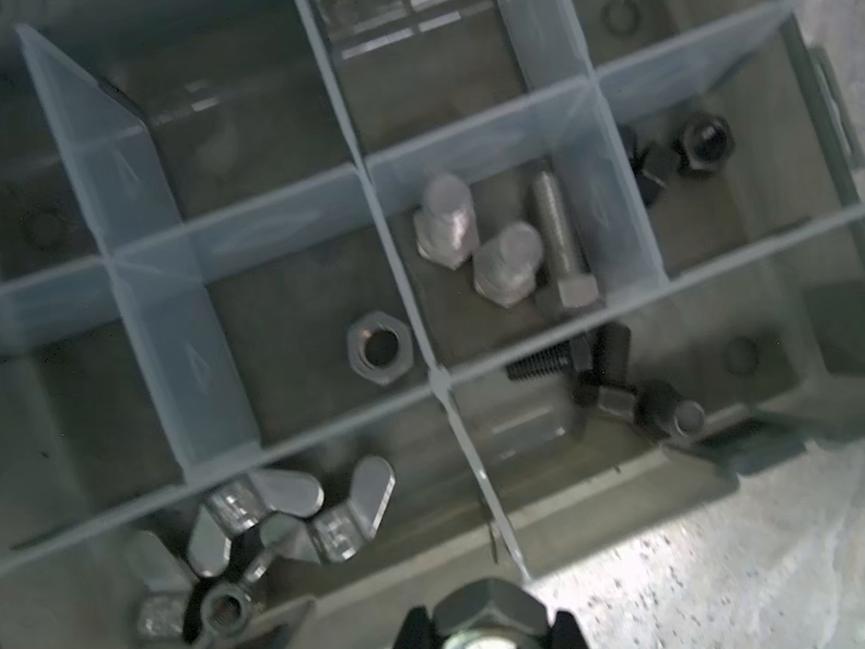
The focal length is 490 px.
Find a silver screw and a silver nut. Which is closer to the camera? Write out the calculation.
Silver screw: pixel (510, 257), depth ≈ 15.0 cm
Silver nut: pixel (379, 336), depth ≈ 19.1 cm
Depths: 15.0 < 19.1
Answer: silver screw
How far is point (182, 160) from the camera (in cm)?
19.0
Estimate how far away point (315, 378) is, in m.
0.193
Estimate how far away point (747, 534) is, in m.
0.208
